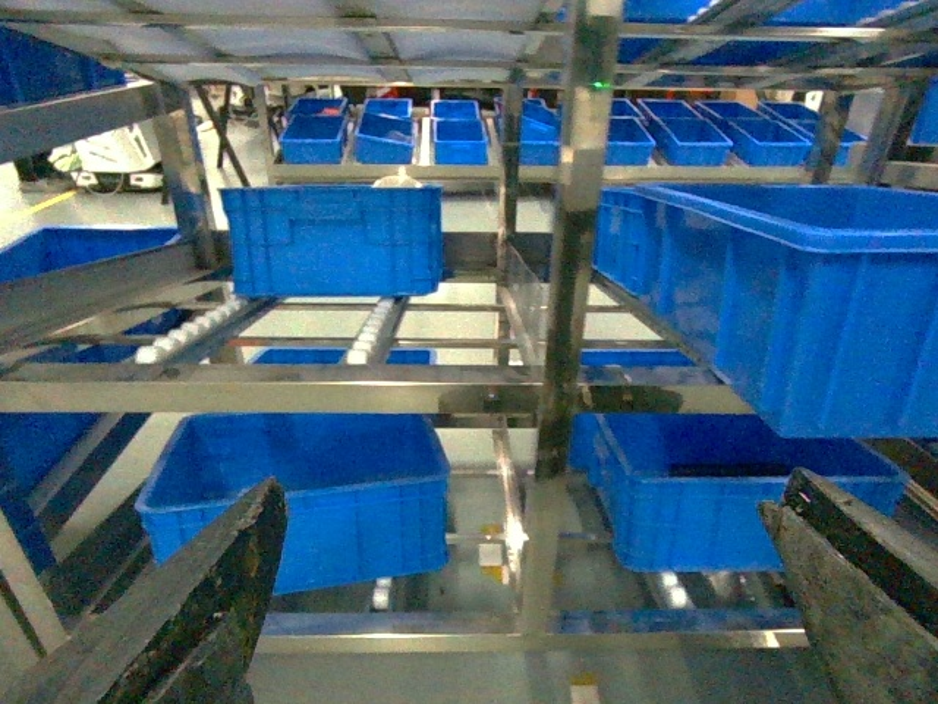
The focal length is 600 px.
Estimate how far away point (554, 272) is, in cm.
56.4
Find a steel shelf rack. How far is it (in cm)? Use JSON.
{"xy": [85, 307], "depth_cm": 89.7}
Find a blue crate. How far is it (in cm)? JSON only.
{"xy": [304, 241], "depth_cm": 87.0}
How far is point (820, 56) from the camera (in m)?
0.88
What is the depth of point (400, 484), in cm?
85.7
